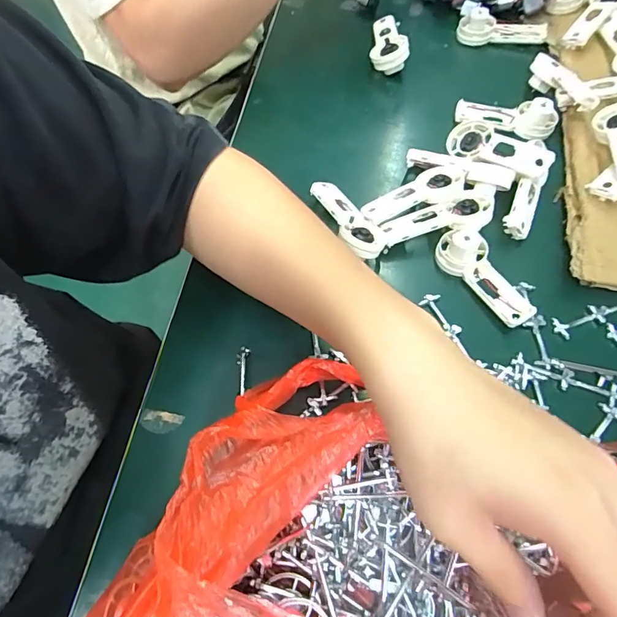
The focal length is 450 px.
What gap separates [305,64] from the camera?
0.529m

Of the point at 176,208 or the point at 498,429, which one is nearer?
the point at 498,429

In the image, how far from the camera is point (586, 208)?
0.393m

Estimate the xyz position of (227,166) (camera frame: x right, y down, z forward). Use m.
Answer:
(-0.056, -0.096, 0.305)

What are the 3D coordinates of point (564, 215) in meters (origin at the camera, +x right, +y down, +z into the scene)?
(0.221, -0.080, 0.402)

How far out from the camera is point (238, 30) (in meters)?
0.483

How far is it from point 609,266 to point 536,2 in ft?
1.165

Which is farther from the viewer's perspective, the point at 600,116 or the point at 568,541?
the point at 600,116

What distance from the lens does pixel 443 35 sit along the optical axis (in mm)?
563

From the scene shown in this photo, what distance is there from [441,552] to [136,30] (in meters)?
0.560

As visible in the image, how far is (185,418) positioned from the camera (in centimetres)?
31.9

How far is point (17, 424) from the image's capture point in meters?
0.279

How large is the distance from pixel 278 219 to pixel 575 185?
0.938 feet

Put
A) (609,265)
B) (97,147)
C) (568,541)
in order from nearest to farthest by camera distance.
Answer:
1. (568,541)
2. (97,147)
3. (609,265)

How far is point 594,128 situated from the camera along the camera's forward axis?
42.2cm

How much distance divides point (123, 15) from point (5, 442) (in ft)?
1.429

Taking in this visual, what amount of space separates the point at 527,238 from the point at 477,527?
0.287m

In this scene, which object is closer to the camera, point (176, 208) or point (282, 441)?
point (282, 441)

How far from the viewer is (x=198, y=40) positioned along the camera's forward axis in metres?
0.490

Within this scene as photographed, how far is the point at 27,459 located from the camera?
291mm

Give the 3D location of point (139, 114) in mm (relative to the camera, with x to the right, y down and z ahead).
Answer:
(-104, -119, 273)

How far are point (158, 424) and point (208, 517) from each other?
0.362 ft

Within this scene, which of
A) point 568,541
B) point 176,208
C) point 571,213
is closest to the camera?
point 568,541
